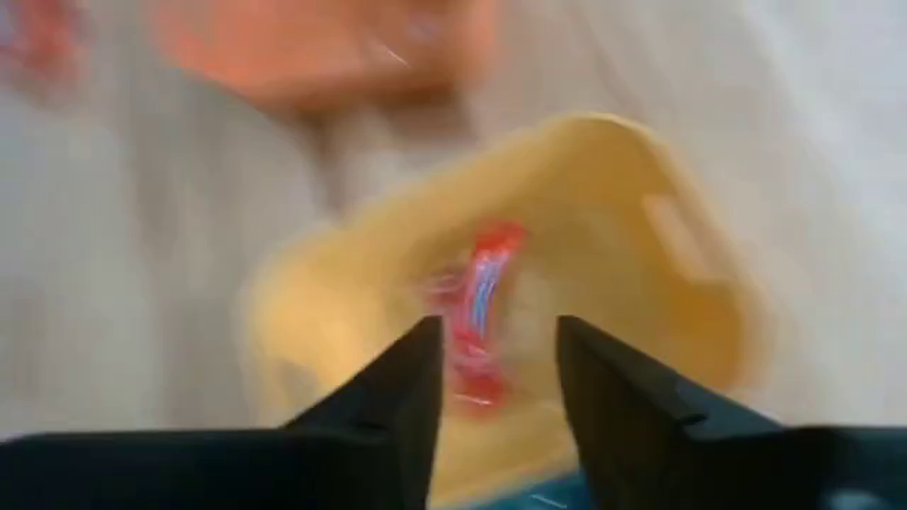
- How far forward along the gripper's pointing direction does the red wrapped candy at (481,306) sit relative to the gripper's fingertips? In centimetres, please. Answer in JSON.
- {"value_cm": 7.6}
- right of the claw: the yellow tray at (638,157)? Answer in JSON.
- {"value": true}
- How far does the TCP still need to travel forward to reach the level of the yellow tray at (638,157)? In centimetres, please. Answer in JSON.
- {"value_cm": 6.1}
